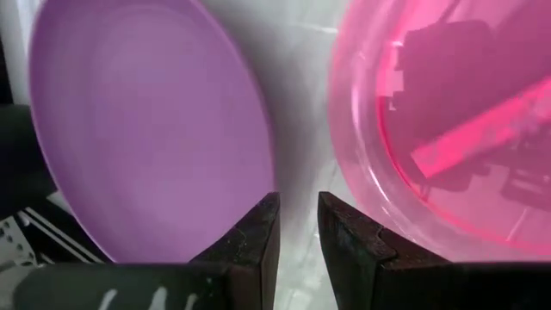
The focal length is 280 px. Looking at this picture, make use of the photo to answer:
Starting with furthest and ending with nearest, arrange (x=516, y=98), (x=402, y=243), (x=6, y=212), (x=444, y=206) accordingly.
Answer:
1. (x=6, y=212)
2. (x=444, y=206)
3. (x=516, y=98)
4. (x=402, y=243)

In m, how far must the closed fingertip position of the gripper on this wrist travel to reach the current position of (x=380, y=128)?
0.05

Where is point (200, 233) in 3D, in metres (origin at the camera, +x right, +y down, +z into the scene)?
(-0.048, 0.047, 0.173)

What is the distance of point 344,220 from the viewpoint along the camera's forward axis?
3.10 inches

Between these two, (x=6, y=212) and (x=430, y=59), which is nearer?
(x=430, y=59)

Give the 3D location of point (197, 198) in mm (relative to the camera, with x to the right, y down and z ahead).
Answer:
(-48, 24, 167)

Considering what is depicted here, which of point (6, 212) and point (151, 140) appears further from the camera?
point (6, 212)

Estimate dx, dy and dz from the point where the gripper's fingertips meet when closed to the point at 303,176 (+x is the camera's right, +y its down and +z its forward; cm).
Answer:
(0.4, -0.9, 4.4)

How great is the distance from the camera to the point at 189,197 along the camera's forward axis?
16.9cm

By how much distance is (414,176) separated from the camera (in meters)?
0.13

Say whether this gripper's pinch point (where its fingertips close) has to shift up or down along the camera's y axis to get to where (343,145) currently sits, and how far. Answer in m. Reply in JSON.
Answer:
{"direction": "up", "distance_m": 0.025}

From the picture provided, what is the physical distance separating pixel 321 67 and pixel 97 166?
0.551 ft

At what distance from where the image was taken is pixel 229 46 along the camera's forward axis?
13.0 centimetres

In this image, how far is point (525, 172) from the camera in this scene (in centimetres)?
10.9

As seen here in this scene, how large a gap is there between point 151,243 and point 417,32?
194 mm

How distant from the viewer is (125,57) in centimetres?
16.3

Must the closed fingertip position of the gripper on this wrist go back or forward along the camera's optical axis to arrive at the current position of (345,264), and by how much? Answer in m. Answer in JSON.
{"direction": "back", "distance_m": 0.030}

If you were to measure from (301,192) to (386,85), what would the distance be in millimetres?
71

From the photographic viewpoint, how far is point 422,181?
0.414 feet

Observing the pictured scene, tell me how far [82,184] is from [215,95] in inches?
5.10

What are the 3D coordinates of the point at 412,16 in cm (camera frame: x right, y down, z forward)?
(5.4, -5.6, 11.0)

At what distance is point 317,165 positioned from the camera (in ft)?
0.48

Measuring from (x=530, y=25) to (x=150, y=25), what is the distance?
0.556 ft

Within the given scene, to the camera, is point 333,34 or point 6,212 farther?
point 6,212

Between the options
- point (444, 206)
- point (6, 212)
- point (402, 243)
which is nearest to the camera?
point (402, 243)

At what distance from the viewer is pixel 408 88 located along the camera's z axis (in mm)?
118

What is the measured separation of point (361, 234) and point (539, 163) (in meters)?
0.09
